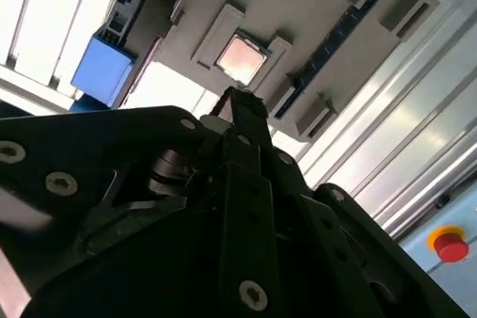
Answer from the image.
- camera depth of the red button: 367 mm
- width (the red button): 27 mm
